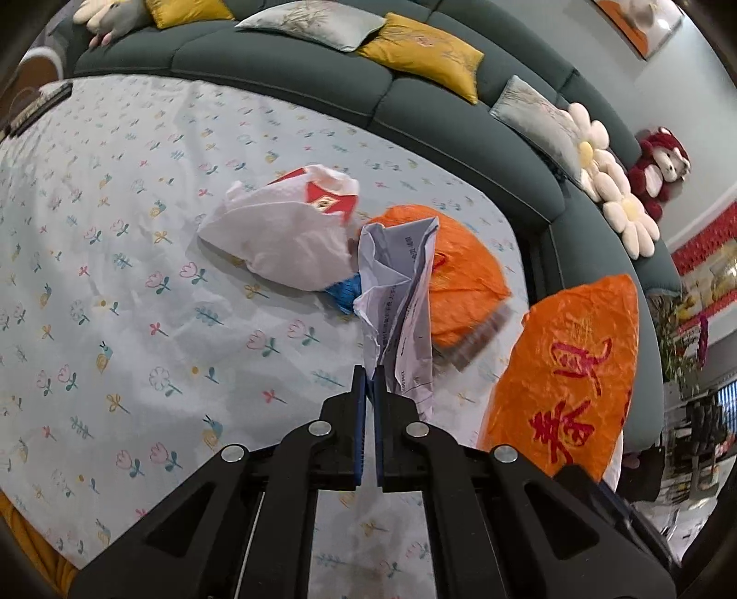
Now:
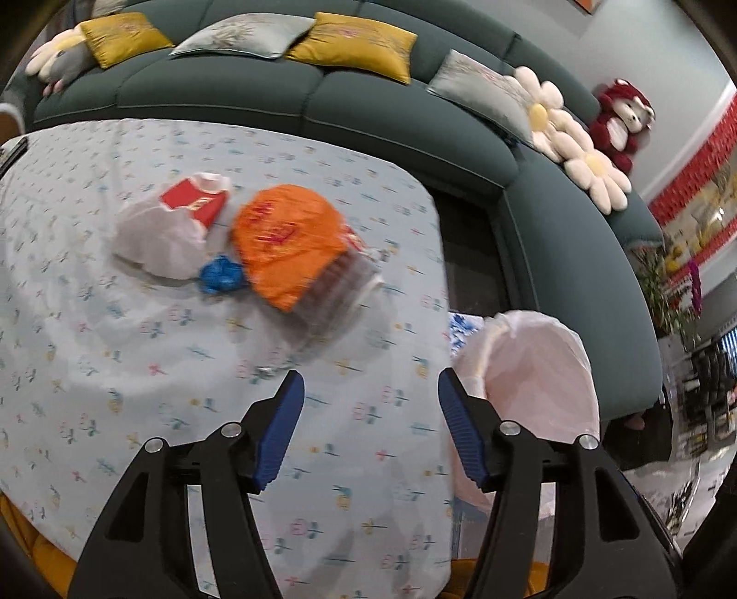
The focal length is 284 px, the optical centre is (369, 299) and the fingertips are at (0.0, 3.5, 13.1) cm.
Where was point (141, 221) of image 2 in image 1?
[268, 215]
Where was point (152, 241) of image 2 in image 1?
[279, 241]
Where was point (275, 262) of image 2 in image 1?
[432, 295]
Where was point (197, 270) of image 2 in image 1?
[330, 284]
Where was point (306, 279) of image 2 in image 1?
[474, 322]
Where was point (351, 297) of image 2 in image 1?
[493, 338]
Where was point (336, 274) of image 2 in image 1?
[489, 317]
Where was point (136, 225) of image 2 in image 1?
[258, 217]
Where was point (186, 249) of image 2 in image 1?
[324, 260]
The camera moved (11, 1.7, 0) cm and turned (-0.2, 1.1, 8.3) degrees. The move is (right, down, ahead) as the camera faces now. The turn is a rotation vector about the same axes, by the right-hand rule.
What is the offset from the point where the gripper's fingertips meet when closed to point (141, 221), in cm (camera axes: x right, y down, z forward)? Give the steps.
In image 1: (268, 215)
Lens distortion: too large to triangulate
Depth by eye ≈ 16.8 cm
Right of the camera ≈ -18.5 cm
Down from the camera ≈ -6.3 cm
Offset = (right, down, depth) - fingertips = (-18.5, -6.3, 16.8) - (0.0, 3.5, 13.1) = (-18.5, -9.8, 3.7) cm
Would closing now pinch that exact spot? no
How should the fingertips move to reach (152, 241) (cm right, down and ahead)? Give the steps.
In image 1: (279, 241)
Lens distortion: too large to triangulate
Depth by eye ≈ 18.1 cm
Right of the camera ≈ -18.0 cm
Down from the camera ≈ -4.8 cm
Offset = (right, down, depth) - fingertips = (-18.0, -4.8, 18.1) - (0.0, 3.5, 13.1) = (-18.0, -8.3, 5.0) cm
Would closing now pinch that exact spot? no
